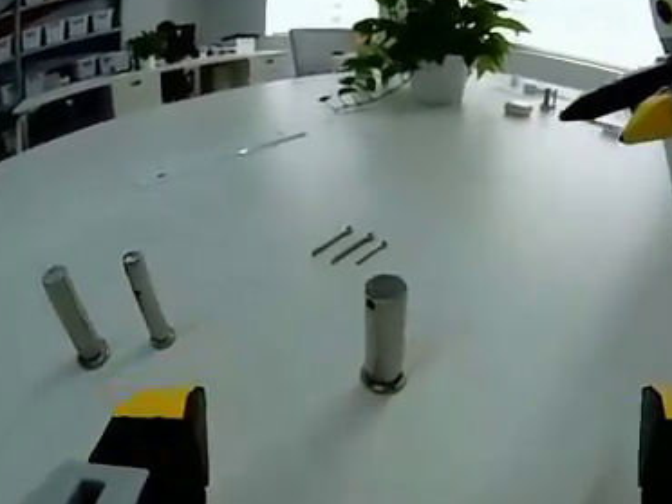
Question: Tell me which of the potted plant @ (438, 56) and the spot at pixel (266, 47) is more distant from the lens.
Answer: the spot at pixel (266, 47)

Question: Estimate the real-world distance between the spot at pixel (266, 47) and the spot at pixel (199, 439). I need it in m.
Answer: roughly 4.52 meters

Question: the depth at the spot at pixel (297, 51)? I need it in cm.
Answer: roughly 157 centimeters

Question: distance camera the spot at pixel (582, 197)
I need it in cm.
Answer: roughly 41 centimeters

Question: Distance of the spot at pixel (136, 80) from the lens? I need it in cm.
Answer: roughly 233 centimeters

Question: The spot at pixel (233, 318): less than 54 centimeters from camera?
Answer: yes

